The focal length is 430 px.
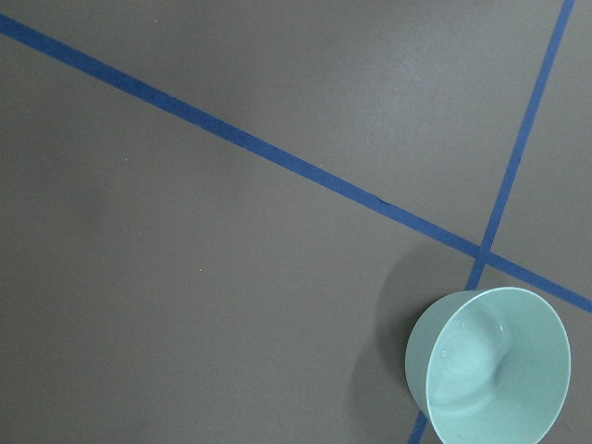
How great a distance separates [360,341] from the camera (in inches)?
12.10

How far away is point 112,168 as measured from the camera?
0.260 metres

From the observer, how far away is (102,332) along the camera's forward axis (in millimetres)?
261

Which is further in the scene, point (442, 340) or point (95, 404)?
point (442, 340)

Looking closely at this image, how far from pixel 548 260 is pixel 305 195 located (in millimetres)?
214

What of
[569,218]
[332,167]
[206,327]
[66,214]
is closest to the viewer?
[66,214]

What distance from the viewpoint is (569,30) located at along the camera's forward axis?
35.1 cm

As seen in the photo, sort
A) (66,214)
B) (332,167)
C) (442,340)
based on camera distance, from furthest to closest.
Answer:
(442,340), (332,167), (66,214)

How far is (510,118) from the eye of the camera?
33.7cm

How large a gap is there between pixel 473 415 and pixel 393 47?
27.8 centimetres

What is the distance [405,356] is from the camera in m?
0.309

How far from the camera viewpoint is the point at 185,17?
269 millimetres

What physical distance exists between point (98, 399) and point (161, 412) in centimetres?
3.9

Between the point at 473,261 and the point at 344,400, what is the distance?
0.471ft

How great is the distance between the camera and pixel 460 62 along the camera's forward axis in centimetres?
32.4

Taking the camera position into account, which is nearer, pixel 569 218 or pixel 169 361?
pixel 169 361

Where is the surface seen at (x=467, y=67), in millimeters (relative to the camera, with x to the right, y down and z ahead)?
(130, -118, 325)

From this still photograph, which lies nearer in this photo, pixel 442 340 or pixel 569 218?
pixel 442 340

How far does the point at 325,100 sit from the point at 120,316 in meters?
0.194

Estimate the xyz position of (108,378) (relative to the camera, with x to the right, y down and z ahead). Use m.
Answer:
(-0.115, 0.095, 0.263)

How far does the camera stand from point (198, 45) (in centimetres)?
27.2

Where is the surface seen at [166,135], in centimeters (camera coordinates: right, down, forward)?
(-8.1, -5.5, 26.8)

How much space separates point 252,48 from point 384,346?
22.6 cm
